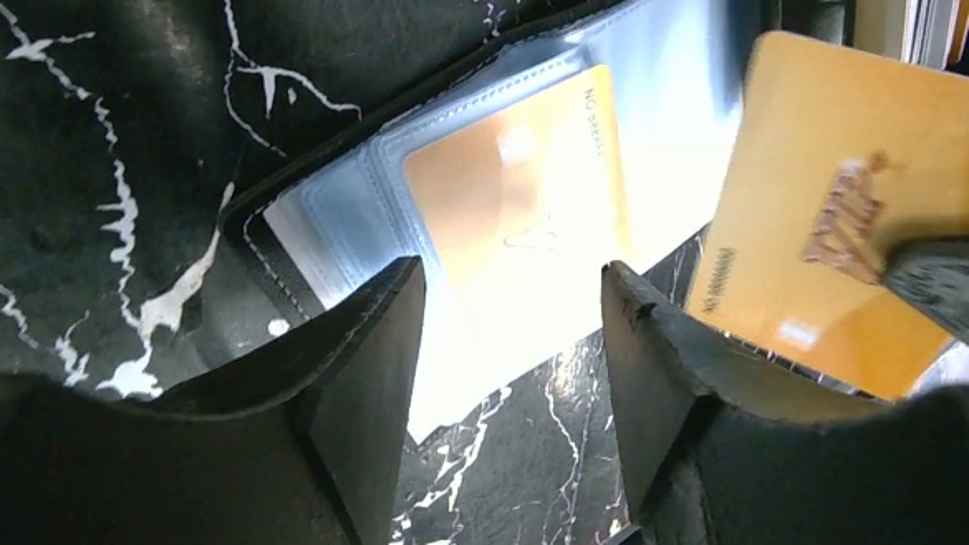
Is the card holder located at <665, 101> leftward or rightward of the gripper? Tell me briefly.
Hmm, right.
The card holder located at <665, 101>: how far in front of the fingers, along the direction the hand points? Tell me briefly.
About 44 mm along the axis.
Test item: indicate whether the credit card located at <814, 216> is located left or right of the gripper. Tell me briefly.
Right, judging by the image.
